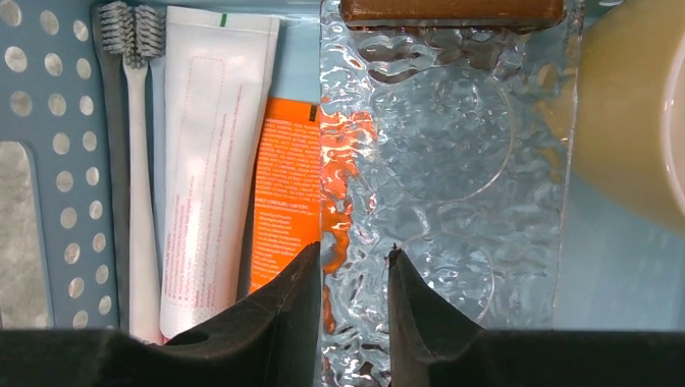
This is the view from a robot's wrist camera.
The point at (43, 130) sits 16.8cm from the camera.
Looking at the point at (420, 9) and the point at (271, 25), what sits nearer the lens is the point at (420, 9).
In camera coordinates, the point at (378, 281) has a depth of 14.3cm.
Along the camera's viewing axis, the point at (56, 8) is 17.0cm out.
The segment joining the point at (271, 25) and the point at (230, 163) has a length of 6.1cm.
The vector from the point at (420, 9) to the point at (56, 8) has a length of 13.8cm.
